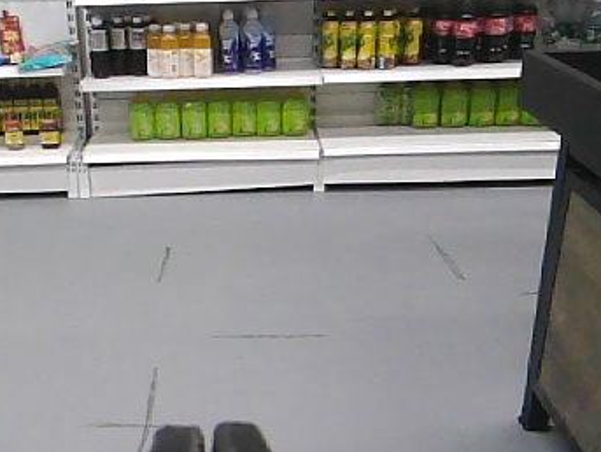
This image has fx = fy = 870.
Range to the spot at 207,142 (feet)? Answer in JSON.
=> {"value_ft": 11.0}
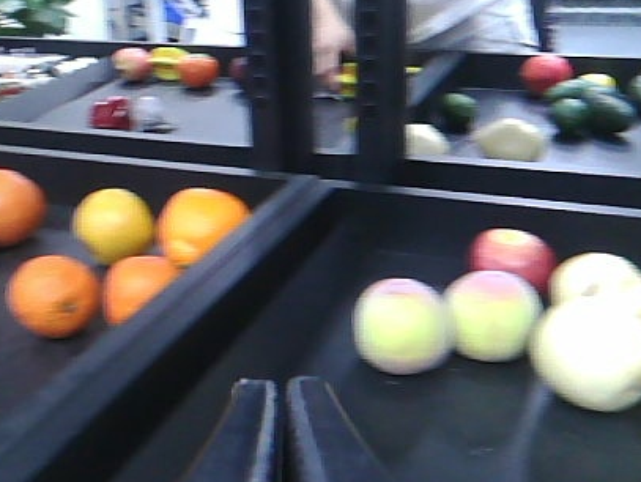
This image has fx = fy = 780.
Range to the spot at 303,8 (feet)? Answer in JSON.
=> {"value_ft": 3.0}
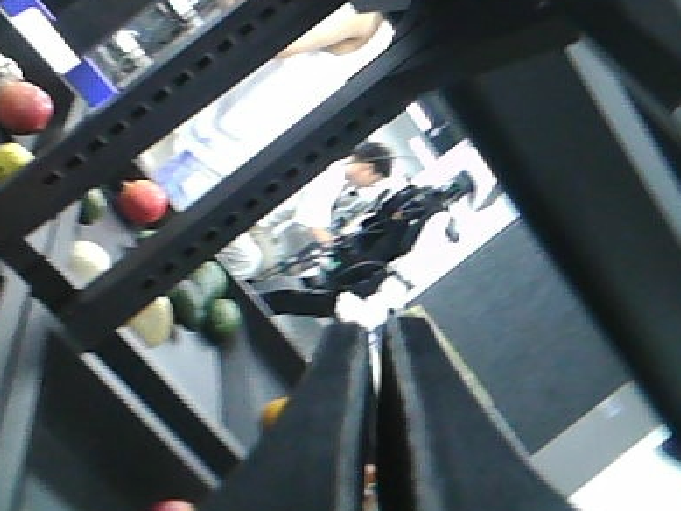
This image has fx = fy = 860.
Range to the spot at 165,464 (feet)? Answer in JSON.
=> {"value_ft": 2.9}
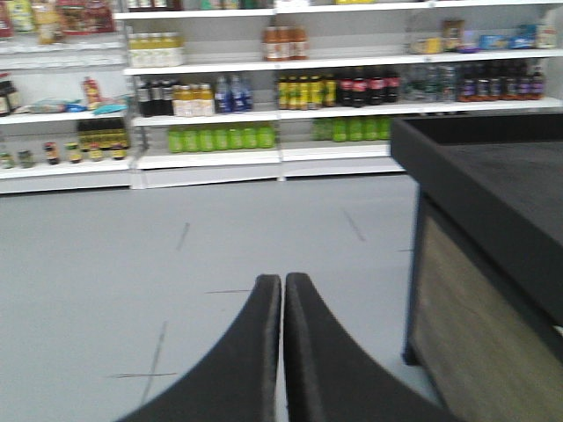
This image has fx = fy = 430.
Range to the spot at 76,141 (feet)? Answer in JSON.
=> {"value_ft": 9.6}
